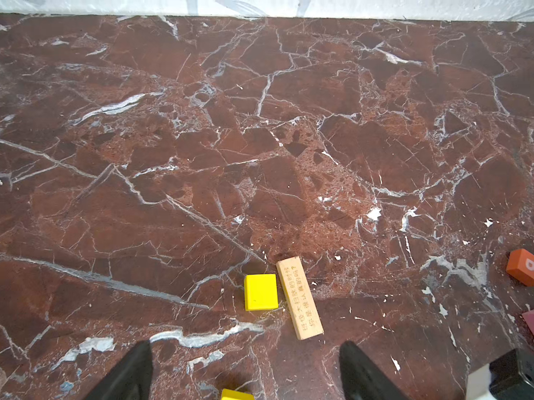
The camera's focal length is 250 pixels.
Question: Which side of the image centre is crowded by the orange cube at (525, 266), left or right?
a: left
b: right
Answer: b: right

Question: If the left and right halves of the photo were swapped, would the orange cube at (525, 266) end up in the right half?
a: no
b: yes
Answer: a: no

